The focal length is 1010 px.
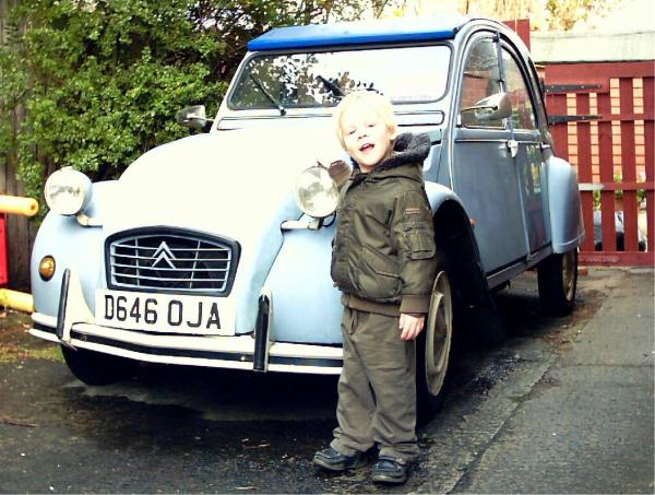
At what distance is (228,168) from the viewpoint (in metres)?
4.71

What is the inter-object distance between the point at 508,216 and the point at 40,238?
2.67 m

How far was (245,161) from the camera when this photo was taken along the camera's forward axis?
478 cm

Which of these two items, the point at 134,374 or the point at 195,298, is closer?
the point at 195,298

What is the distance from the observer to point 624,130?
31.9ft

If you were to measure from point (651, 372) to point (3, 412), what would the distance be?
3374 millimetres

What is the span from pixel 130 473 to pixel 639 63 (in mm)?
7258

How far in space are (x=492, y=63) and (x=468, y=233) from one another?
1.91 metres

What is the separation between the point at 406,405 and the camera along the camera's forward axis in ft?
12.8

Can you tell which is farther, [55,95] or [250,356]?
[55,95]

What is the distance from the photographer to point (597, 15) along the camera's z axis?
2381 centimetres

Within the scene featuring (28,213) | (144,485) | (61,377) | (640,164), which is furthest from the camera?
(640,164)

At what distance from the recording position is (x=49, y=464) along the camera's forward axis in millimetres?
4090

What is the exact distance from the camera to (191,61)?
7.55m

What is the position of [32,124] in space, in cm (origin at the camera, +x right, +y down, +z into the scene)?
(-216, -90, 739)

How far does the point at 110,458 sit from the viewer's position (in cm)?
416

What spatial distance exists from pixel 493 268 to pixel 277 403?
1.48 metres

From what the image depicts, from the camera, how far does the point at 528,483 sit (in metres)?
3.79

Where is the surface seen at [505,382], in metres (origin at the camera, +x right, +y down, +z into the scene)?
(0.95, 0.72, 5.36)

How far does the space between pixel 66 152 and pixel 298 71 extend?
2.28 metres

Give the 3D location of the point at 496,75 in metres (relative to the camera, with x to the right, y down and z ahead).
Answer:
(1.06, -1.08, 6.35)

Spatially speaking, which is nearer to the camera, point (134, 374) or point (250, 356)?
point (250, 356)

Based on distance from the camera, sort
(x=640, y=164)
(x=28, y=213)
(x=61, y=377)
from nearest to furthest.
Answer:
(x=61, y=377) < (x=28, y=213) < (x=640, y=164)
